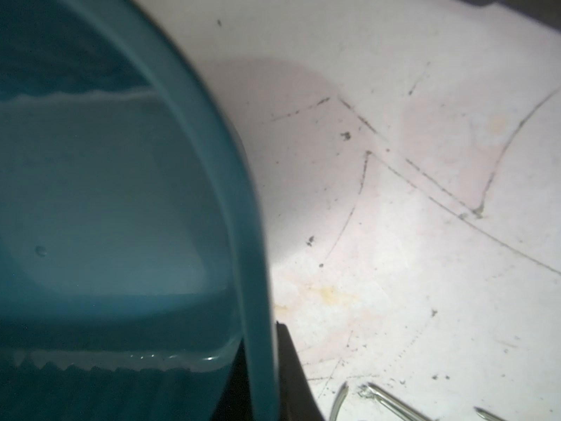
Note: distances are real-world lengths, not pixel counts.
How far off is the point at x=31, y=189 from the point at x=465, y=175?

approx. 18.9 cm

What's the depth of the point at x=31, y=189 in this frame?

approx. 10.0 cm

Need the closer of the point at x=347, y=162 and the point at x=15, y=380 to the camera.

the point at x=347, y=162

Estimate how far from the lens the point at x=339, y=202 is.

approx. 10.5 cm

The point at x=339, y=202 to the point at x=15, y=380, how far?

approx. 21.1 cm

what depth is the point at x=465, y=175 at

approx. 10.1 cm

Estimate depth: the point at x=310, y=396.

approx. 6.5 cm

How far away does the point at x=378, y=251 sit from the point where this was shot?

approx. 11.3 cm

